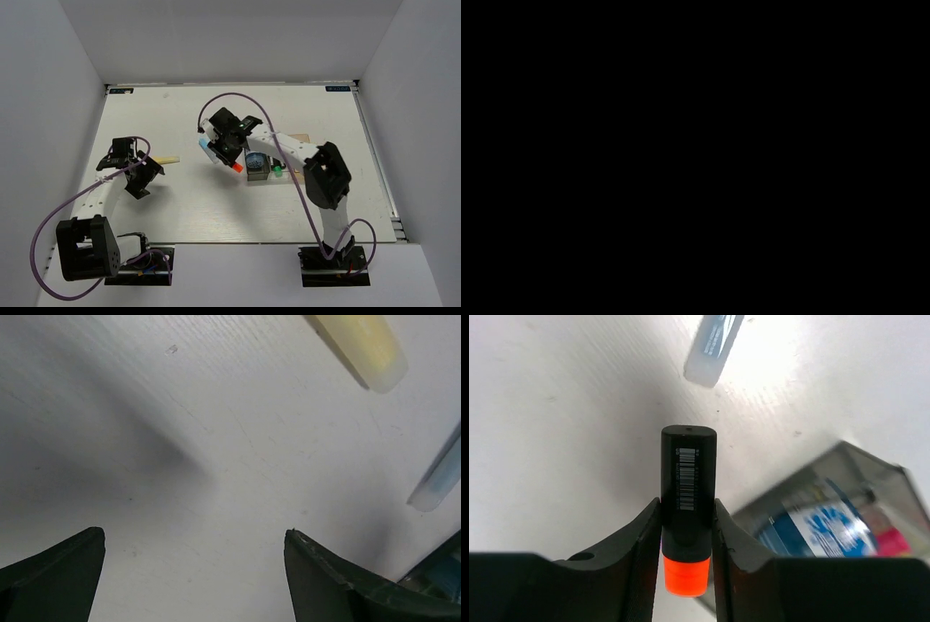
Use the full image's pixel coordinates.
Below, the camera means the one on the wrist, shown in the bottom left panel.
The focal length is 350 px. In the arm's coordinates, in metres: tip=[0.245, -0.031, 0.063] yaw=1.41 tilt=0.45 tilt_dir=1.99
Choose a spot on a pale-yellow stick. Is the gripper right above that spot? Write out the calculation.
Pale-yellow stick: at (348, 325)
Going straight down, the gripper lands at: (158, 473)
Offset right in the picture ≈ 0.092 m
Offset up in the picture ≈ 0.070 m
Picture right, in the arm's axes = (cos(yaw), sin(yaw)) = (cos(1.41), sin(1.41)) = (0.160, 0.987)
Picture up, in the arm's axes = (-sin(yaw), cos(yaw)) = (-0.987, 0.160)
Move = offset right × picture right + offset up × picture up = 0.092 × (0.160, 0.987) + 0.070 × (-0.987, 0.160) = (-0.054, 0.102) m
New position = tip + move = (0.245, -0.031) + (-0.054, 0.102) = (0.191, 0.071) m
Length of the move = √((-0.054)² + 0.102²) = 0.115 m
Lined up (within 0.02 m)? 0.115 ≥ 0.02, so no
